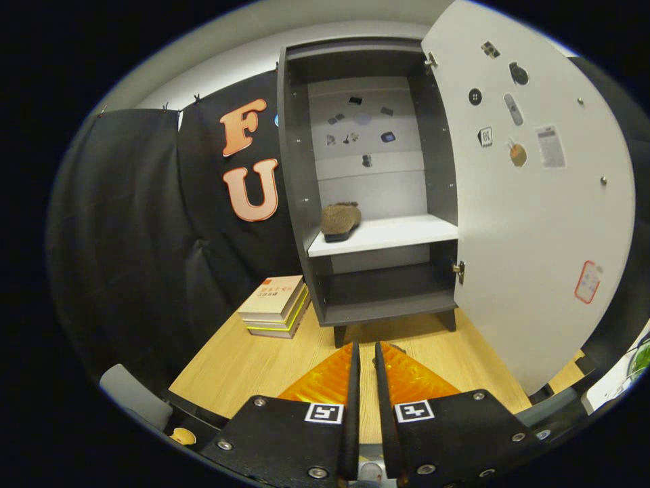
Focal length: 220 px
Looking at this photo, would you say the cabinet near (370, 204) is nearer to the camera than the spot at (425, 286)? no
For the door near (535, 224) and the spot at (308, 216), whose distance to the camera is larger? the spot at (308, 216)
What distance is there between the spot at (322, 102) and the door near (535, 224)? about 71 cm
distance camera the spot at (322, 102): about 59 cm
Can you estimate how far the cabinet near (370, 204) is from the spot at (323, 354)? about 51 cm
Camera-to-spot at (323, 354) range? about 50 cm
